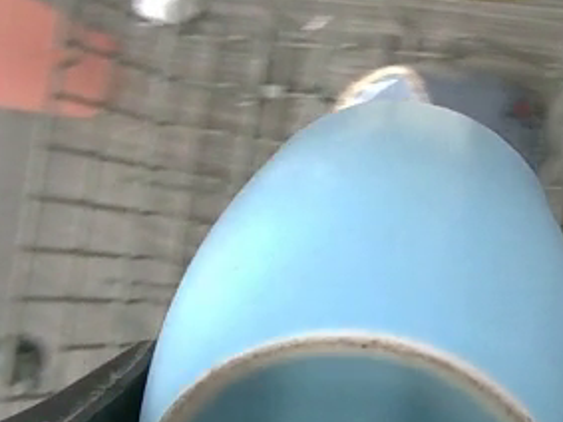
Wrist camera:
pixel (62, 283) vs pixel (394, 54) closest: pixel (394, 54)
pixel (558, 88) vs pixel (460, 395) closest: pixel (460, 395)
pixel (313, 287) vs pixel (468, 92) closest: pixel (313, 287)
3D distance between pixel (62, 283) and pixel (313, 287): 51.6 cm
pixel (283, 365) z-depth: 9.3 cm
pixel (394, 54) → pixel (283, 365) length: 35.6 cm
spatial distance pixel (558, 88) to pixel (460, 395): 30.9 cm
